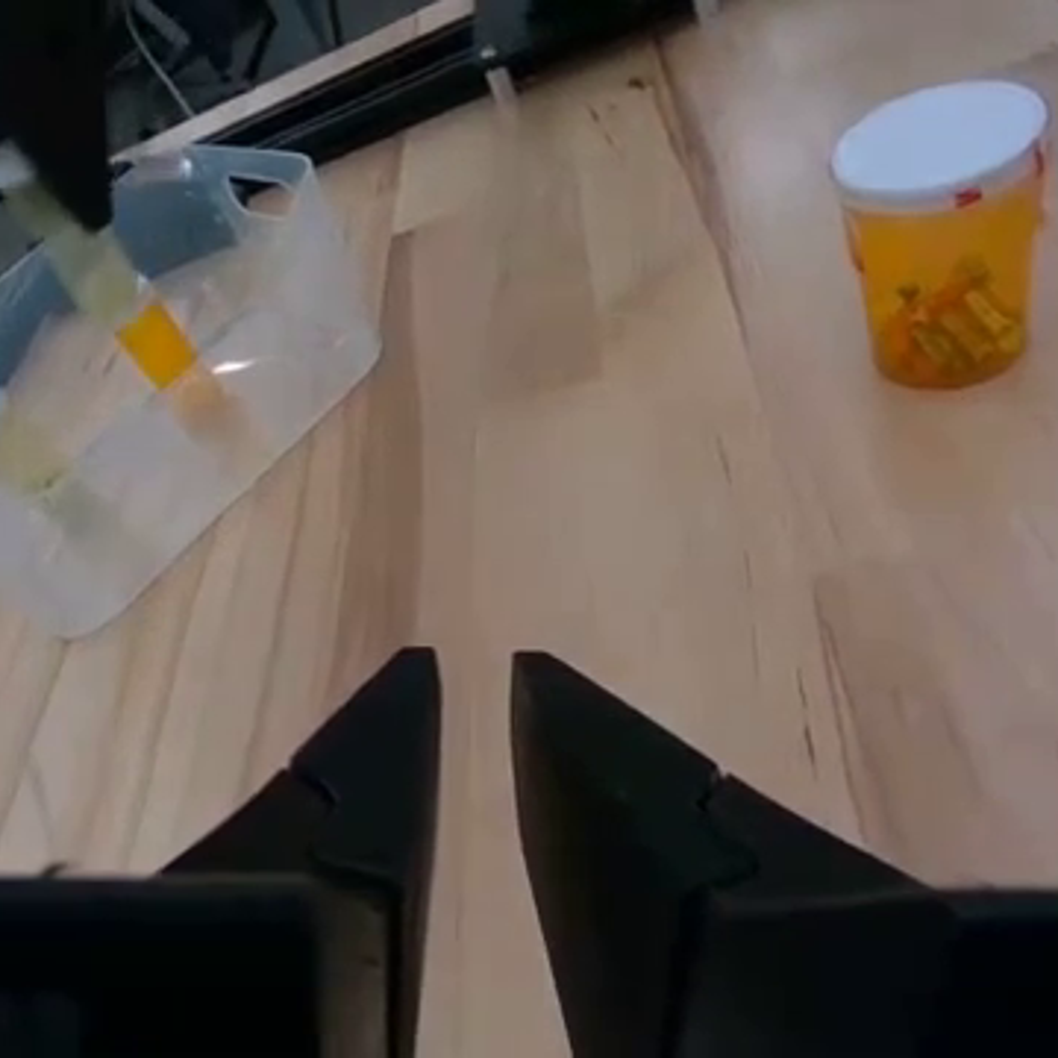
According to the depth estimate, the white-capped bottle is 0.223 m from the camera.
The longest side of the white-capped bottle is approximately 0.078 m.
